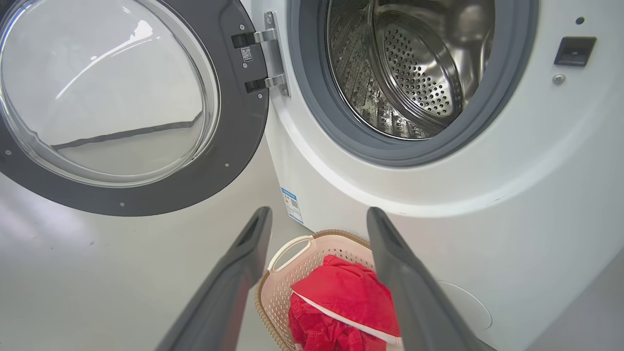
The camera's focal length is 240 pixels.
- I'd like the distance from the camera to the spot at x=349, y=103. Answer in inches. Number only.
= 19.9
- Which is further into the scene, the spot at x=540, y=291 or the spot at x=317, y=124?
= spot at x=317, y=124
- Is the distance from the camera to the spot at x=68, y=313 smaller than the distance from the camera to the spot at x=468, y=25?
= no
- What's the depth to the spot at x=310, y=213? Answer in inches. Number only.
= 25.2
